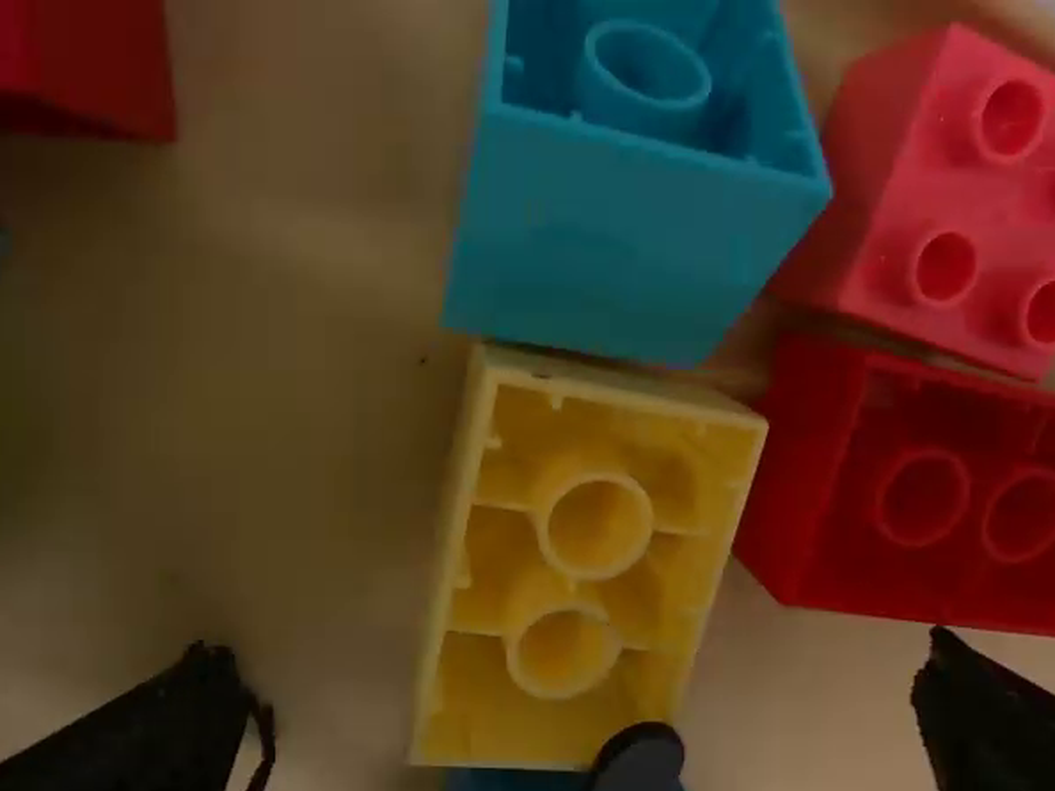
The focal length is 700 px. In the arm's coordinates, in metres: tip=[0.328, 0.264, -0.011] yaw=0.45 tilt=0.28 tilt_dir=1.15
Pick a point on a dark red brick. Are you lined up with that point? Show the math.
Dark red brick: pixel (943, 498)
Spot straight below the gripper: (571, 685)
Error right in the image ≈ 0.049 m
Error up in the image ≈ 0.025 m
Image right, in the arm's axes = (cos(yaw), sin(yaw)) = (cos(0.45), sin(0.45)) = (0.900, 0.435)
Image up, in the arm's axes = (-sin(yaw), cos(yaw)) = (-0.435, 0.900)
Move = error right · image right + error up · image up = 0.049 · (0.900, 0.435) + 0.025 · (-0.435, 0.900) = (0.033, 0.044) m
New position = tip + move = (0.328, 0.264) + (0.033, 0.044) = (0.361, 0.308) m
Distance to move = √(0.033² + 0.044²) = 0.055 m
Lined up (within 0.02 m)? 0.055 ≥ 0.02, so no
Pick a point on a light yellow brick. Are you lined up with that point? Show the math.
Light yellow brick: pixel (581, 553)
Spot straight below the gripper: (571, 685)
Error right in the image ≈ 0.000 m
Error up in the image ≈ 0.022 m
Image right, in the arm's axes = (cos(yaw), sin(yaw)) = (cos(0.45), sin(0.45)) = (0.900, 0.435)
Image up, in the arm's axes = (-sin(yaw), cos(yaw)) = (-0.435, 0.900)
Move = error right · image right + error up · image up = 0.000 · (0.900, 0.435) + 0.022 · (-0.435, 0.900) = (-0.010, 0.020) m
New position = tip + move = (0.328, 0.264) + (-0.010, 0.020) = (0.318, 0.284) m
Distance to move = √((-0.010)² + 0.020²) = 0.022 m
Lined up (within 0.02 m)? 0.022 ≥ 0.02, so no
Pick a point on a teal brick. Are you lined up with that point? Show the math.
Teal brick: pixel (597, 269)
Spot straight below the gripper: (571, 685)
Error right in the image ≈ 0.000 m
Error up in the image ≈ 0.055 m
Image right, in the arm's axes = (cos(yaw), sin(yaw)) = (cos(0.45), sin(0.45)) = (0.900, 0.435)
Image up, in the arm's axes = (-sin(yaw), cos(yaw)) = (-0.435, 0.900)
Move = error right · image right + error up · image up = 0.000 · (0.900, 0.435) + 0.055 · (-0.435, 0.900) = (-0.024, 0.050) m
New position = tip + move = (0.328, 0.264) + (-0.024, 0.050) = (0.304, 0.314) m
Distance to move = √((-0.024)² + 0.050²) = 0.055 m
Lined up (within 0.02 m)? 0.055 ≥ 0.02, so no
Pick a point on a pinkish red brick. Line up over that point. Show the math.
Pinkish red brick: pixel (997, 214)
Spot straight below the gripper: (571, 685)
Error right in the image ≈ 0.050 m
Error up in the image ≈ 0.062 m
Image right, in the arm's axes = (cos(yaw), sin(yaw)) = (cos(0.45), sin(0.45)) = (0.900, 0.435)
Image up, in the arm's axes = (-sin(yaw), cos(yaw)) = (-0.435, 0.900)
Move = error right · image right + error up · image up = 0.050 · (0.900, 0.435) + 0.062 · (-0.435, 0.900) = (0.018, 0.078) m
New position = tip + move = (0.328, 0.264) + (0.018, 0.078) = (0.346, 0.342) m
Distance to move = √(0.018² + 0.078²) = 0.080 m
Lined up before the move (within 0.02 m)? 0.080 ≥ 0.02, so no
